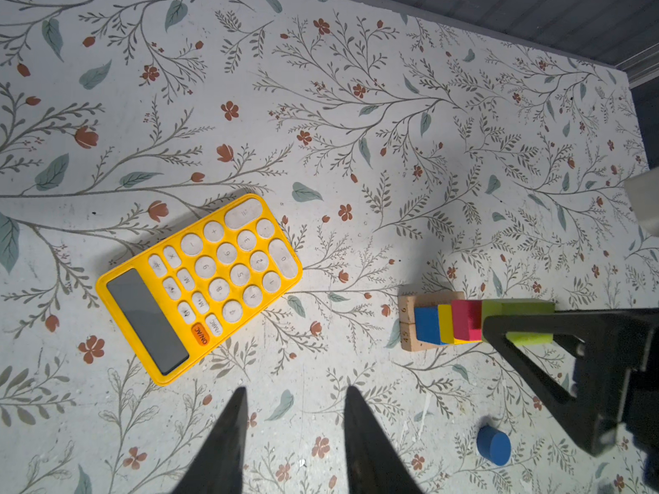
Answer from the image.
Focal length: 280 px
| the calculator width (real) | 3.4 in. |
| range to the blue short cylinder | 11.3 in. |
